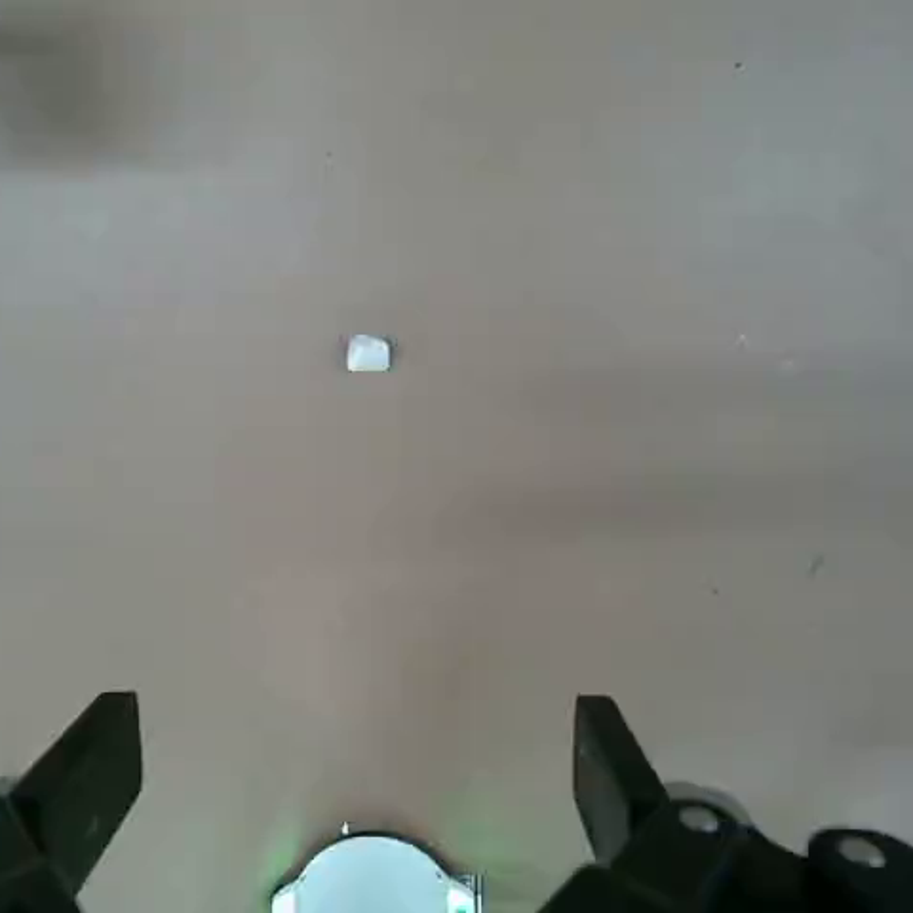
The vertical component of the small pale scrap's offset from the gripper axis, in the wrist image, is 8.5 cm up.
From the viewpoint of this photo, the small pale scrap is 56.2 cm away.
